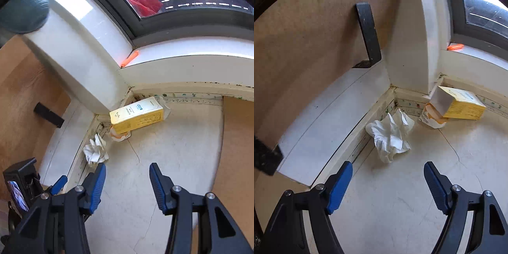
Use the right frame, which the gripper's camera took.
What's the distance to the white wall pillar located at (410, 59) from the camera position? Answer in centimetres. About 18.7 centimeters
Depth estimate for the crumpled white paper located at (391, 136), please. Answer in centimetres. About 19.5 centimeters
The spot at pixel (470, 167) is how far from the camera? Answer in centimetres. About 15.4 centimeters
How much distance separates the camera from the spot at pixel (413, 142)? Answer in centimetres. About 21.3 centimeters
